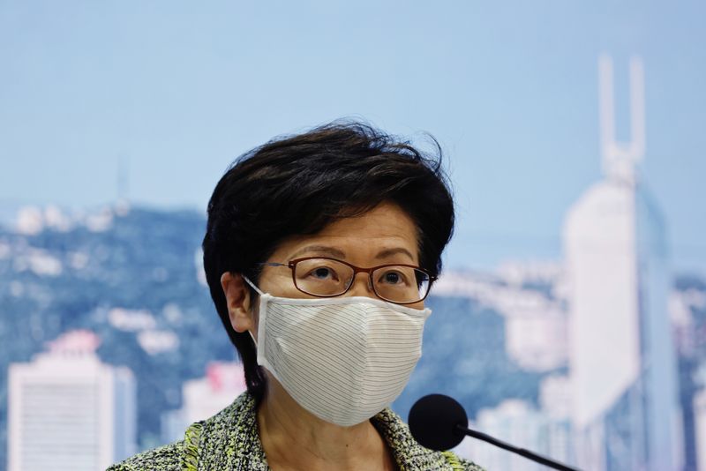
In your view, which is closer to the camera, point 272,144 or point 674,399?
point 272,144

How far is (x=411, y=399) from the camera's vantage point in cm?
566

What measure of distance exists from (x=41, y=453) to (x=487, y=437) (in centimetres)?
286

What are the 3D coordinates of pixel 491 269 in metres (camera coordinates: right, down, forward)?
(0.43, 0.11, 5.98)

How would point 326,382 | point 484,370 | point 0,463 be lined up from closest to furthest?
point 326,382 < point 0,463 < point 484,370

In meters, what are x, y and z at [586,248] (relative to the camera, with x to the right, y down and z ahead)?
(0.76, 0.04, 6.25)

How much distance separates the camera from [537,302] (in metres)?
6.18

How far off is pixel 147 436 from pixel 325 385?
2.77 m

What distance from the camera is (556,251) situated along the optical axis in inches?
243

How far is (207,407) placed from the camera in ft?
17.7

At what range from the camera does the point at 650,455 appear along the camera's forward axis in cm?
623

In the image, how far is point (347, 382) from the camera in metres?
2.59

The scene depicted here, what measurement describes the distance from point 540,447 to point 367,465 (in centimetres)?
321

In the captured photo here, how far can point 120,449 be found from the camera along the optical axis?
520 centimetres

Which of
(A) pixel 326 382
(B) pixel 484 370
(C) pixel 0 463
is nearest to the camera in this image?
(A) pixel 326 382

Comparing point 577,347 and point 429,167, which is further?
point 577,347

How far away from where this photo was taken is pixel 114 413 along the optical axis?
17.1 feet

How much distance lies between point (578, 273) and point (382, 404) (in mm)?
3670

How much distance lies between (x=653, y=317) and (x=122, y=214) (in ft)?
6.55

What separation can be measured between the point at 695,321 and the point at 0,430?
260 centimetres

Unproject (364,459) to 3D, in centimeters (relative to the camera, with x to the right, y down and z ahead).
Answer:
(2, 33, 280)

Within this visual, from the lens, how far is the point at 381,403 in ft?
8.72
